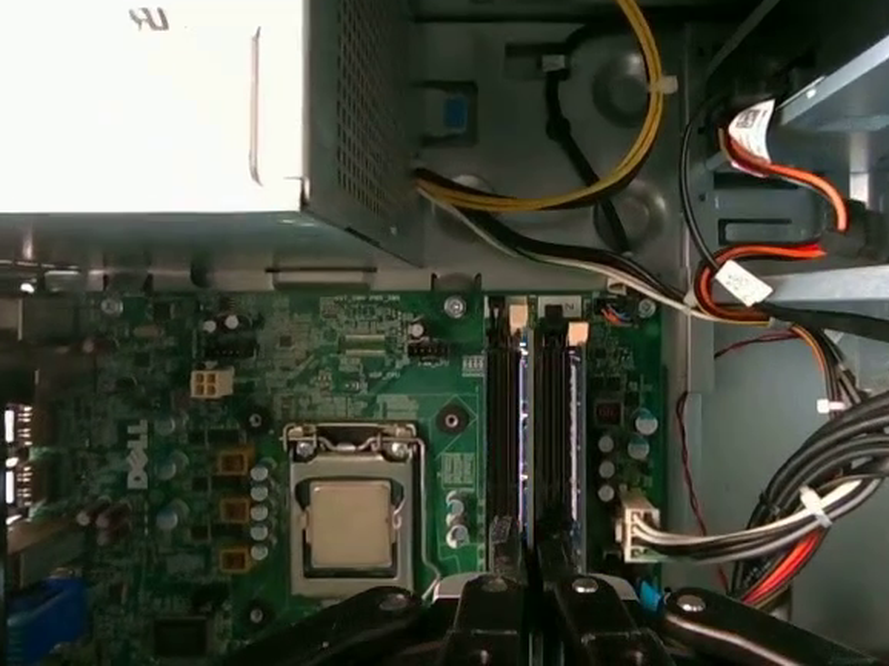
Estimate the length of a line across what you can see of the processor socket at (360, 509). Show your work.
Actual span ≈ 4.7 cm
Endpoints: (291, 513), (415, 507)
Span in the image = sqrt((415 - 291)^2 + (513 - 507)^2) = 124 px
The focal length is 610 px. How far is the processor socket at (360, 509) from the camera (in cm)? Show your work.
Distance from the camera = focal length * actual span / span in the image = 610 * 4.7 / 124 = 23.1 cm
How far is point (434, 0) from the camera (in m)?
0.228
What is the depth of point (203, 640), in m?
0.231
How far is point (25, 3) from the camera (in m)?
0.091
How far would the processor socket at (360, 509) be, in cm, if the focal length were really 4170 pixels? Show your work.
Distance from the camera = focal length * actual span / span in the image = 4170 * 4.7 / 124 = 158.1 cm
